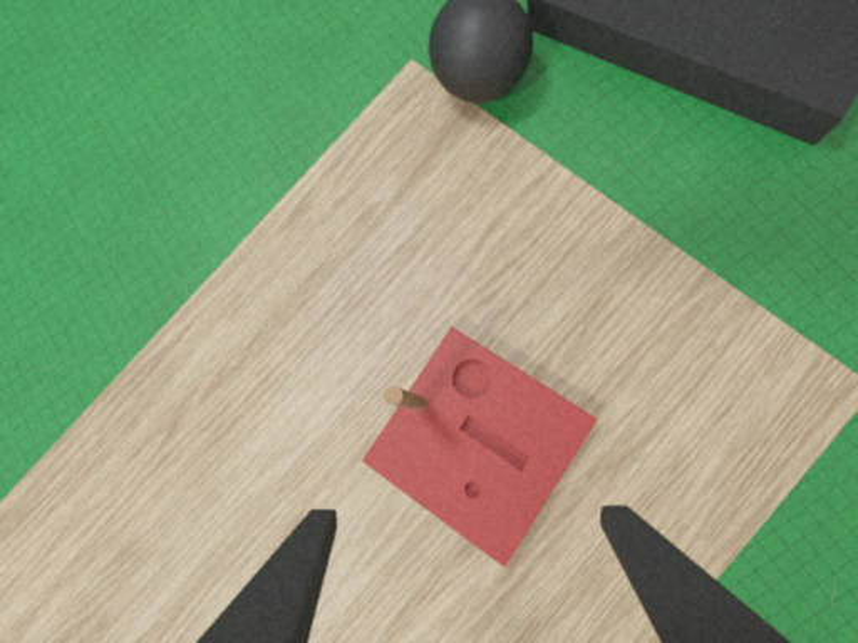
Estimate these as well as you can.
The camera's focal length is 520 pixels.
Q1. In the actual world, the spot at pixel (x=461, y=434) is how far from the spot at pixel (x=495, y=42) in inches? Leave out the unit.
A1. 7.7

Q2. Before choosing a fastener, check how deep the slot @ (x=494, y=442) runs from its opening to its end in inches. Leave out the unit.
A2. 0.2

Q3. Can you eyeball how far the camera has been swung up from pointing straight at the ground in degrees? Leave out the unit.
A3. 15

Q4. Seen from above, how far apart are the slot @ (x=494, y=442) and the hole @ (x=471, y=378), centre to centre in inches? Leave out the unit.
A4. 1.3

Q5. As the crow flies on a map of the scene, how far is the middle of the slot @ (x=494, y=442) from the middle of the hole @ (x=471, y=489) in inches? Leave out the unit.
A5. 1.0

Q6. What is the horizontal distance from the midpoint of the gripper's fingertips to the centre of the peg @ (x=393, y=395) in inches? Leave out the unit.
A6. 1.9

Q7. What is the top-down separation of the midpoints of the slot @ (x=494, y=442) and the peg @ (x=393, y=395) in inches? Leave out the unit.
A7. 1.6

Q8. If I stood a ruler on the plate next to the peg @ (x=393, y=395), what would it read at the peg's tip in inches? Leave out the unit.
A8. 2.6

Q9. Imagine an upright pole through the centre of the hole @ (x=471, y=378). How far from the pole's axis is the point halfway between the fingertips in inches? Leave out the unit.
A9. 1.9

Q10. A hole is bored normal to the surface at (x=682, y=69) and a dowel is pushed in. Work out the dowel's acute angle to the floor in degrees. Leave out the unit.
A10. 0

